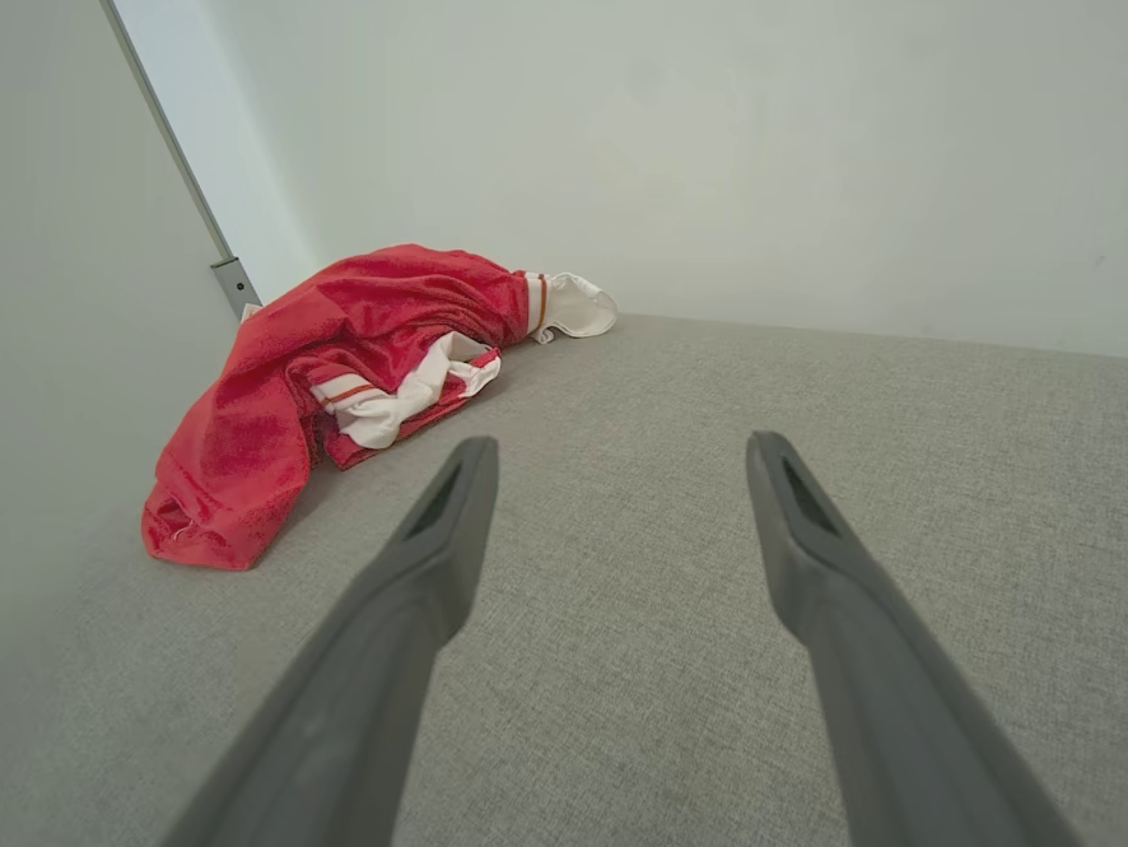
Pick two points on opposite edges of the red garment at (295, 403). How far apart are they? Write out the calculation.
Physical size ≈ 26.8 cm
Edges: (142, 532), (472, 255)
Apparent size = √((472 − 142)² + (532 − 255)²) = 431 px
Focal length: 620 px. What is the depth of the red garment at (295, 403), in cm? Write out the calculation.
Distance = focal length × physical size ÷ apparent size = 620 × 26.8 ÷ 431 = 38.6 cm
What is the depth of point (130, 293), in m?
0.925
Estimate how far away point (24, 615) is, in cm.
33.0
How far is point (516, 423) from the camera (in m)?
0.373
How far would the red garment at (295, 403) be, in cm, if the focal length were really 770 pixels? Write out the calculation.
Distance = focal length × physical size ÷ apparent size = 770 × 26.8 ÷ 431 = 47.9 cm
